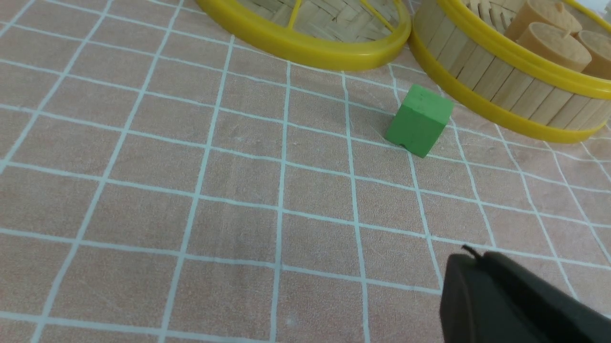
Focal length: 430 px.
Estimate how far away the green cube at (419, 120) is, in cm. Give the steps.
Actual span ≈ 4.6 cm
Opposite edges: (404, 148), (435, 93)
Apparent span = sqrt((435 - 404)^2 + (148 - 93)^2) = 63 px
Depth = focal length * actual span / apparent span = 430 * 4.6 / 63 = 31.4 cm
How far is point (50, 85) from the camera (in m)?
0.263
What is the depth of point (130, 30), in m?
0.319
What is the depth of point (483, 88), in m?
0.375
